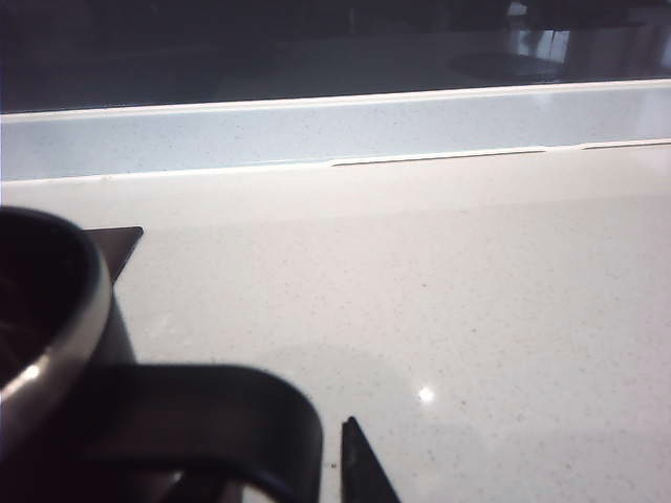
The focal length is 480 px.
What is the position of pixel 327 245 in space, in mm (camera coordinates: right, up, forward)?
(-9, 3, 307)

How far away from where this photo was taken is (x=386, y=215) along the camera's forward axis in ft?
1.128

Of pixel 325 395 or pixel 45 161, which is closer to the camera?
pixel 325 395

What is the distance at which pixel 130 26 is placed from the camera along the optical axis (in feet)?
1.235

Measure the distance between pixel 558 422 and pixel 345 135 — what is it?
0.301 m

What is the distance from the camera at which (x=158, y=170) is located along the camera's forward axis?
1.367 feet

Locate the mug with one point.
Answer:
(210,414)

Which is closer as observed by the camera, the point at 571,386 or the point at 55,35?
the point at 571,386

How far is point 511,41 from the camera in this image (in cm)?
41.7

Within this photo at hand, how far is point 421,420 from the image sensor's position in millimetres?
185

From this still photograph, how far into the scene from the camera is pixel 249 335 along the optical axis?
23.1 cm

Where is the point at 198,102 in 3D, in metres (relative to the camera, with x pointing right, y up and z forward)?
(-0.123, 0.127, 0.411)

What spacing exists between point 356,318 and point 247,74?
260mm

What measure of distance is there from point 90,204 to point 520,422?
33.6 centimetres

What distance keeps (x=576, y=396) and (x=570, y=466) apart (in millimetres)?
35

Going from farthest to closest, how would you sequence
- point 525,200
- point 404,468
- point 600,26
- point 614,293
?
1. point 600,26
2. point 525,200
3. point 614,293
4. point 404,468

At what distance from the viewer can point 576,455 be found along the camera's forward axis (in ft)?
0.559

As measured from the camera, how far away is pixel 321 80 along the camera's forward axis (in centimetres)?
41.4
